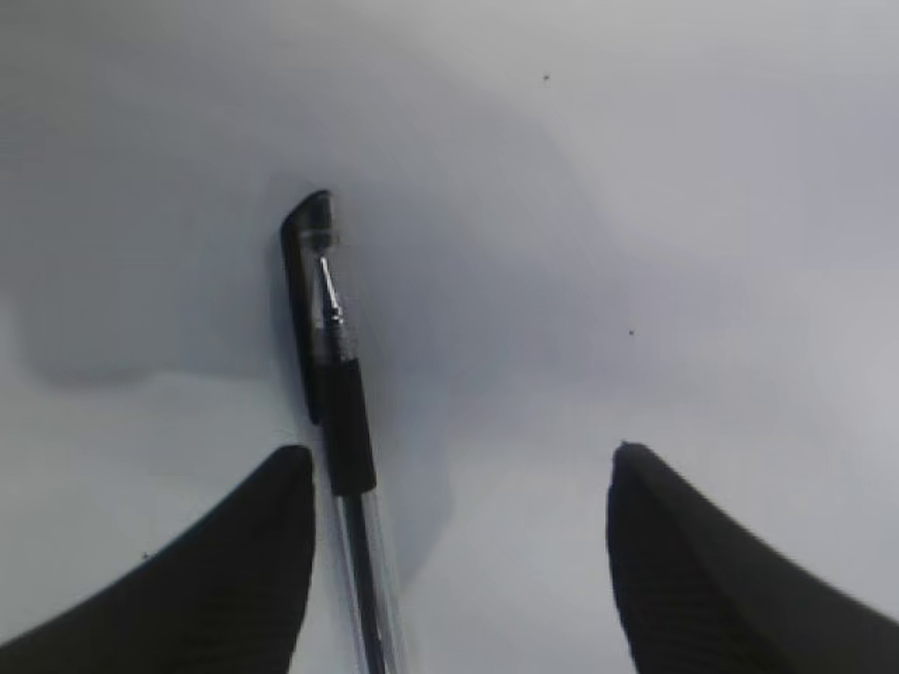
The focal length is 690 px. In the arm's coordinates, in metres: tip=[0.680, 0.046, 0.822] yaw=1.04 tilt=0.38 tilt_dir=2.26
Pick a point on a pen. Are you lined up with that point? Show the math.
Pen: at (339, 407)
Spot straight below the gripper: (434, 445)
Gap right in the picture ≈ -0.023 m
Gap up in the picture ≈ 0.010 m
Picture right, in the arm's axes = (cos(yaw), sin(yaw)) = (cos(1.04), sin(1.04)) = (0.506, 0.862)
Picture up, in the arm's axes = (-sin(yaw), cos(yaw)) = (-0.862, 0.506)
Move = gap right × picture right + gap up × picture up = -0.023 × (0.506, 0.862) + 0.010 × (-0.862, 0.506) = (-0.020, -0.015) m
Target = tip + move = (0.680, 0.046) + (-0.020, -0.015) = (0.660, 0.031) m
Length of the move = √((-0.020)² + (-0.015)²) = 0.025 m
Lined up (within 0.02 m)? 0.025 ≥ 0.02, so no
